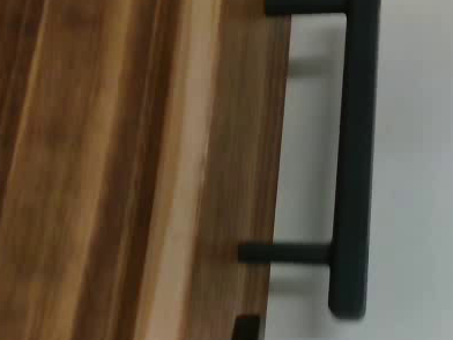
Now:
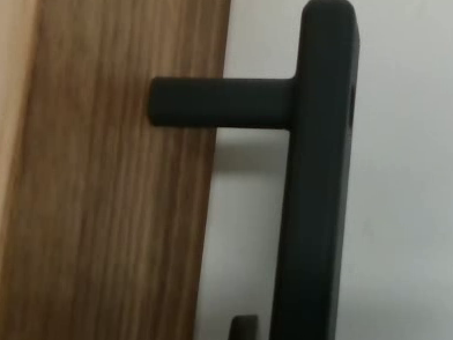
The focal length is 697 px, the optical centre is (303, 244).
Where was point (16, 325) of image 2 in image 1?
[223, 79]
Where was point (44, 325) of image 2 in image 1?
[230, 90]
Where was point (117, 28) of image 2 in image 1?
out of view
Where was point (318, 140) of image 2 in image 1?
[366, 21]
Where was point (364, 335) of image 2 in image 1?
[389, 164]
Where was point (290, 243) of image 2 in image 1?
[351, 78]
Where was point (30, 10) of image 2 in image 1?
out of view
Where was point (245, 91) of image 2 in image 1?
out of view
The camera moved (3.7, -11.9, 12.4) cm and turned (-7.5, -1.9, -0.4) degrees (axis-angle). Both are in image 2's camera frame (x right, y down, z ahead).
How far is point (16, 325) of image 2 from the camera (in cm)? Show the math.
In image 1: (223, 79)
Lens distortion: small
Without the rotation = (223, 79) rotated by (7.5, 1.9, 0.4) degrees = (245, -21)
Disparity in y = -21 − 325 = -346 px
Pixels from centre = -21 − 244 = -265 px
Depth = (focal length × move down − pixels from centre × move ahead) ÷ disparity = (697 × (-11.9) − (-265) × 12.4) ÷ (-346) = (-8294.3 − (-3286)) ÷ (-346) = -5008.3 ÷ (-346) = 14.5 cm
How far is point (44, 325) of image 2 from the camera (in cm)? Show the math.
In image 1: (230, 90)
Lens distortion: small
Without the rotation = (230, 90) rotated by (7.5, 1.9, 0.4) degrees = (252, -9)
Disparity in y = -9 − 325 = -334 px
Pixels from centre = -9 − 244 = -253 px
Depth = (focal length × move down − pixels from centre × move ahead) ÷ disparity = (697 × (-11.9) − (-253) × 12.4) ÷ (-334) = (-8294.3 − (-3137.2)) ÷ (-334) = -5157.1 ÷ (-334) = 15.4 cm
